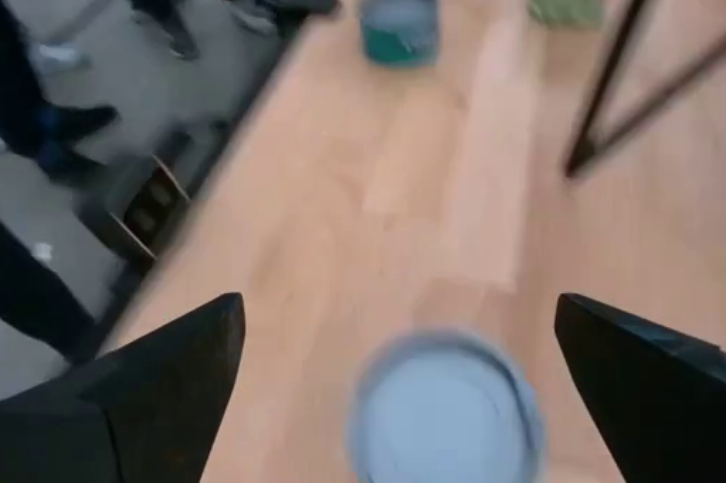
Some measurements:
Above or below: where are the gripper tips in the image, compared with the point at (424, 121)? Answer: Below
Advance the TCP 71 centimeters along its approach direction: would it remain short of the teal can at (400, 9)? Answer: No
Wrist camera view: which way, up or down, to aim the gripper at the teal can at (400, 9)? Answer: Up
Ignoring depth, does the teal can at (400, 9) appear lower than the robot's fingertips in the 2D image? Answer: No
